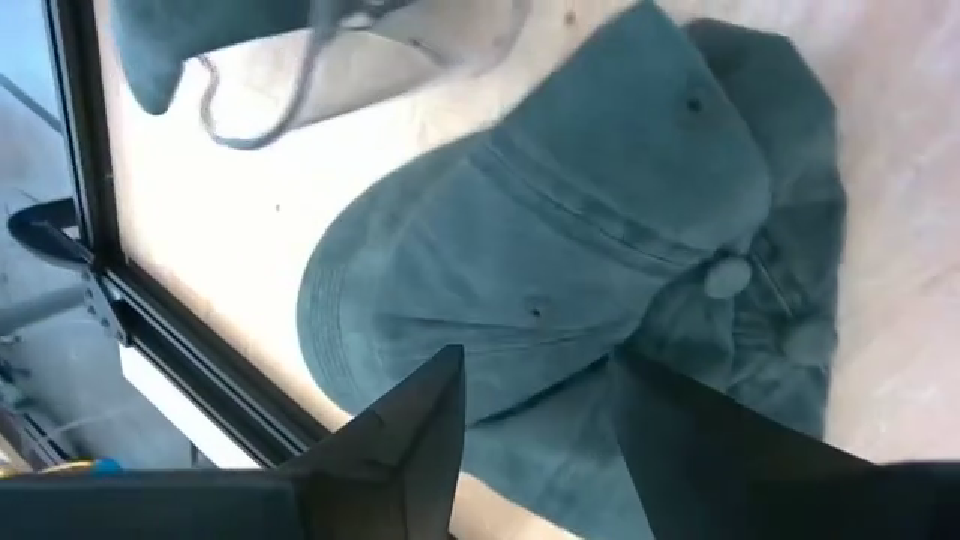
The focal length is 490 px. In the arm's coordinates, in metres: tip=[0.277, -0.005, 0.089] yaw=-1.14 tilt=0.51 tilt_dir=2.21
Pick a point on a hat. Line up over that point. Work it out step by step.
Hat: at (507, 249)
Where the gripper would land: (553, 329)
Offset right in the picture ≈ -0.014 m
Offset up in the picture ≈ 0.018 m
Picture right, in the arm's axes = (cos(yaw), sin(yaw)) = (cos(-1.14), sin(-1.14)) = (0.418, -0.909)
Picture up, in the arm's axes = (-sin(yaw), cos(yaw)) = (0.909, 0.418)
Move = offset right × picture right + offset up × picture up = -0.014 × (0.418, -0.909) + 0.018 × (0.909, 0.418) = (0.011, 0.020) m
Target = tip + move = (0.277, -0.005) + (0.011, 0.020) = (0.288, 0.015) m
Length of the move = √(0.011² + 0.020²) = 0.023 m
Lined up before the move (within 0.02 m)? 0.023 ≥ 0.02, so no
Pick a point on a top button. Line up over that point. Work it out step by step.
Top button: at (728, 272)
Where the gripper would land: (553, 329)
Offset right in the picture ≈ 0.036 m
Offset up in the picture ≈ 0.011 m
Picture right, in the arm's axes = (cos(yaw), sin(yaw)) = (cos(-1.14), sin(-1.14)) = (0.418, -0.909)
Picture up, in the arm's axes = (-sin(yaw), cos(yaw)) = (0.909, 0.418)
Move = offset right × picture right + offset up × picture up = 0.036 × (0.418, -0.909) + 0.011 × (0.909, 0.418) = (0.025, -0.028) m
Target = tip + move = (0.277, -0.005) + (0.025, -0.028) = (0.302, -0.033) m
Length of the move = √(0.025² + (-0.028)²) = 0.038 m
Lined up before the move (within 0.02 m)? 0.038 ≥ 0.02, so no
